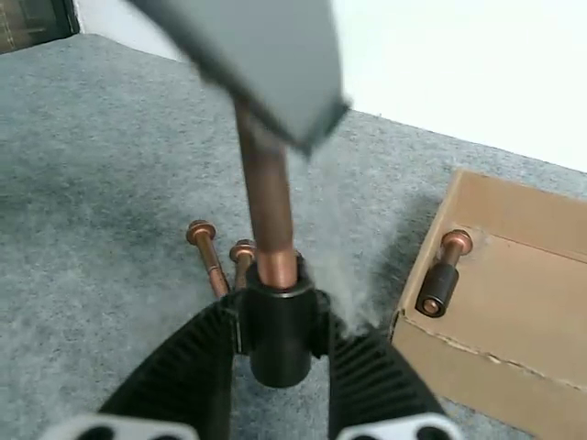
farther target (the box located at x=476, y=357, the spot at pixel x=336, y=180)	The spot at pixel x=336, y=180
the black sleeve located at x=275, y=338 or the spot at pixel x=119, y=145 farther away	The spot at pixel x=119, y=145
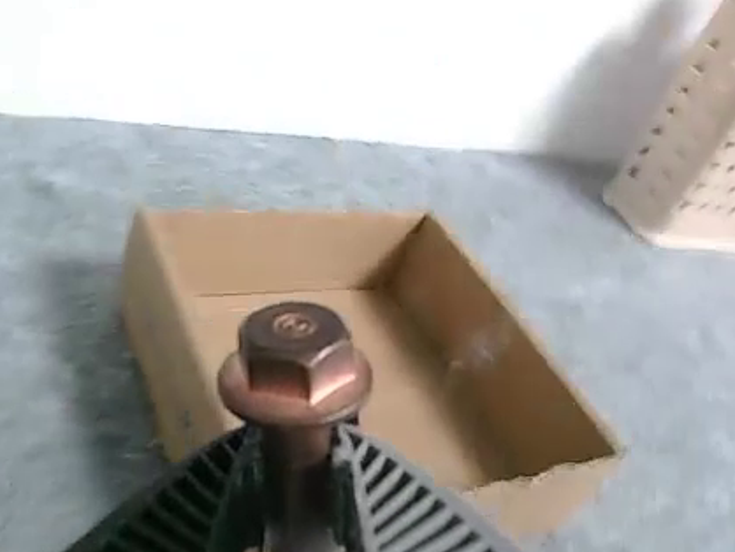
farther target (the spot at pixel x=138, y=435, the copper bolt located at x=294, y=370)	The spot at pixel x=138, y=435
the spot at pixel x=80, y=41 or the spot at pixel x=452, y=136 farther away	The spot at pixel x=452, y=136
